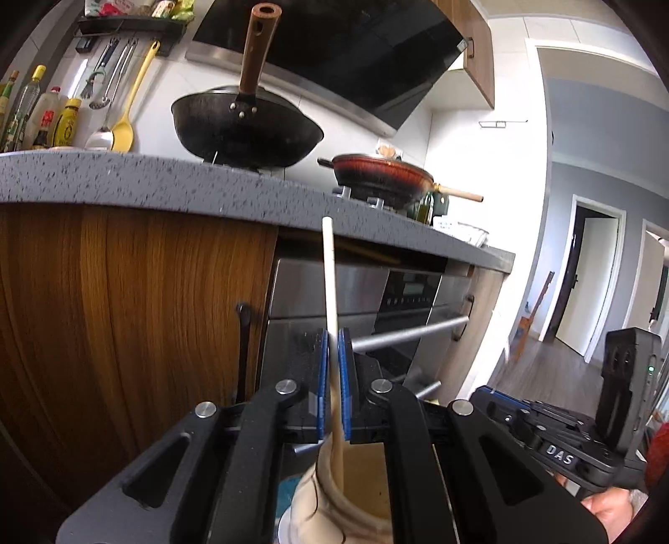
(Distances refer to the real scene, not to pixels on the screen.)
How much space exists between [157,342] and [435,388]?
26.68 inches

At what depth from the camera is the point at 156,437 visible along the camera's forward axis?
23.7cm

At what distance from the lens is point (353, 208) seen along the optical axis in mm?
292

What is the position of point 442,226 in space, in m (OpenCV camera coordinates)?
(0.375, -0.161, 0.800)

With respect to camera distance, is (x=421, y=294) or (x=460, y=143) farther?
(x=460, y=143)

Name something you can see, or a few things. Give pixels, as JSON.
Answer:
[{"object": "cream ceramic holder", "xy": [330, 498]}, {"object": "pale wooden chopstick", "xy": [329, 280]}]

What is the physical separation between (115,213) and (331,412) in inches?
9.18

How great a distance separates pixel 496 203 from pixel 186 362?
120.2 cm

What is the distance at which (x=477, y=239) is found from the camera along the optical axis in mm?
884

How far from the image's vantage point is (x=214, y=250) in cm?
23.7

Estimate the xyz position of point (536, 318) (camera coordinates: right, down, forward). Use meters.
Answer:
(2.770, 0.595, 2.626)

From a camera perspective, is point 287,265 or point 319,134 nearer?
point 287,265

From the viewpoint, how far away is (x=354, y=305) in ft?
1.26

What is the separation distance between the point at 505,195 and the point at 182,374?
48.43 inches

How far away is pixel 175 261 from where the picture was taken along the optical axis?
0.21 meters

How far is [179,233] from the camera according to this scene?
0.21 m

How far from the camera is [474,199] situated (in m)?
0.75

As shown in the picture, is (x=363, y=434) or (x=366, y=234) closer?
(x=363, y=434)
